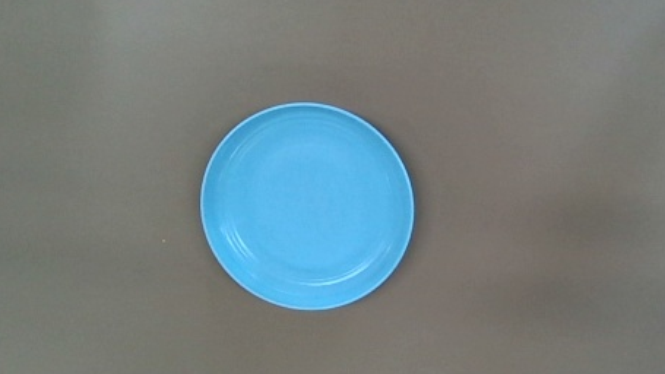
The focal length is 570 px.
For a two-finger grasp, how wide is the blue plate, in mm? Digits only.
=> 200
